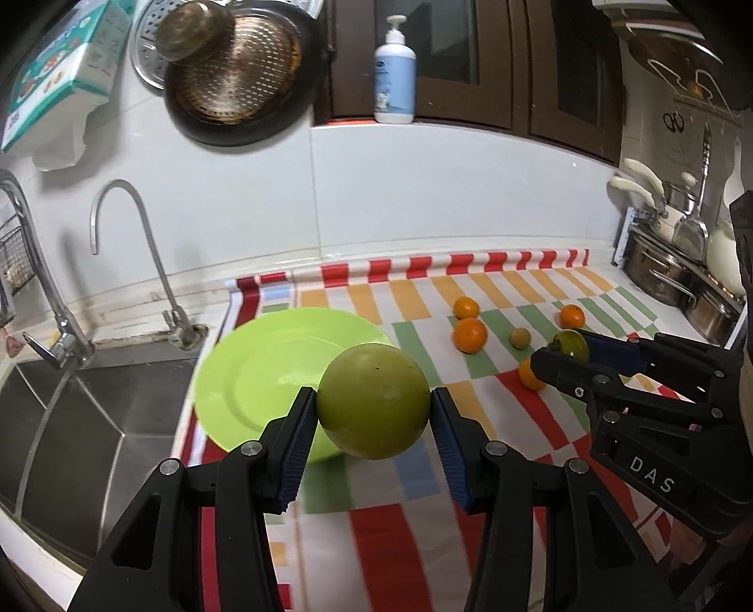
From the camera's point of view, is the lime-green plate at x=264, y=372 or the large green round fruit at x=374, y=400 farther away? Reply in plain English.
Of the pair the large green round fruit at x=374, y=400 and the lime-green plate at x=264, y=372, the one farther out is the lime-green plate.
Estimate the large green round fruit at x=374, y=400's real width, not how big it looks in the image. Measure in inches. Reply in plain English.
The estimated width of the large green round fruit at x=374, y=400 is 1.7 inches.
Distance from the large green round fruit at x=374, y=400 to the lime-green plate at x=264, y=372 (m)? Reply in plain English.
Taking depth into account, the lime-green plate at x=264, y=372 and the large green round fruit at x=374, y=400 are 0.233 metres apart.
